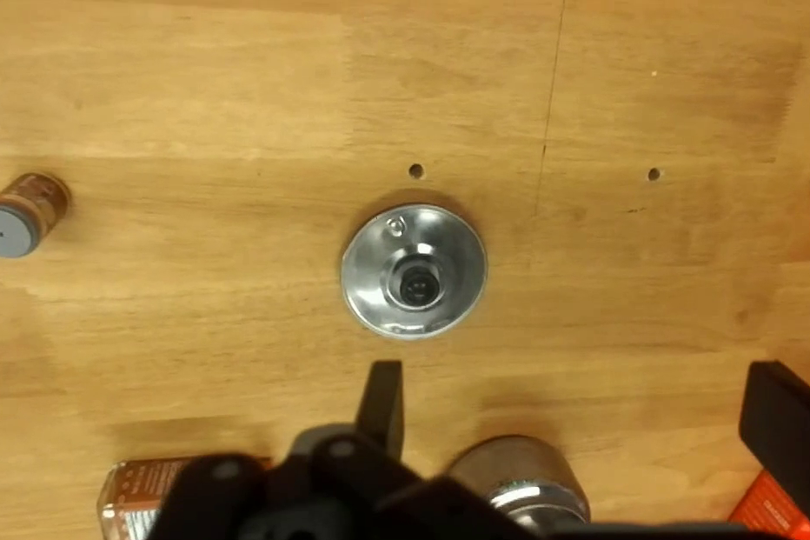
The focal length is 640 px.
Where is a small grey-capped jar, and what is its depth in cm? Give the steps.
Pixel: (23, 215)
Endpoints: (2, 189), (40, 242)
Size in pixels = √((40 − 2)² + (242 − 189)²) = 65 px
Physical size ≈ 3.0 cm
Distance = focal length × physical size ÷ size in pixels = 640 × 3.0 ÷ 65 = 29.5 cm
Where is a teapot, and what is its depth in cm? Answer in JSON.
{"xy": [524, 480], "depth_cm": 46.0}
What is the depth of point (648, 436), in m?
0.543
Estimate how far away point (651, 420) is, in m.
0.535
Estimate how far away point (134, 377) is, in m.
0.413
